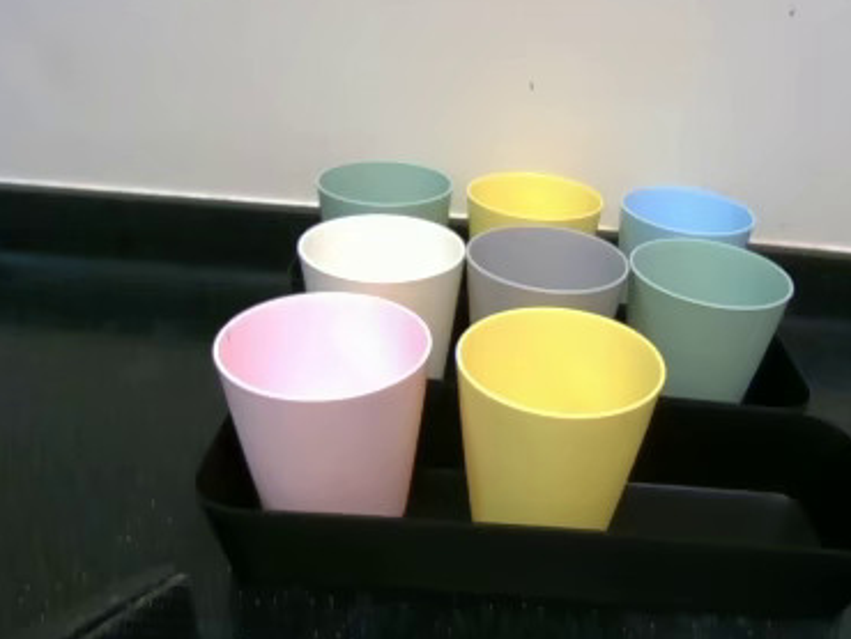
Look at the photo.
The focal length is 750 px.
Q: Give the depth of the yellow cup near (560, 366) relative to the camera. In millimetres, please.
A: 296 mm.
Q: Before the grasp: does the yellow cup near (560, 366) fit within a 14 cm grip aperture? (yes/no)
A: Yes.
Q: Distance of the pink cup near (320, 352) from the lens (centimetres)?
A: 29.5 cm.
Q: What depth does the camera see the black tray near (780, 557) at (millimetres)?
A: 254 mm.
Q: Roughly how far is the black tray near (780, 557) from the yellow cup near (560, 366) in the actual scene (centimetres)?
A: 10.7 cm.
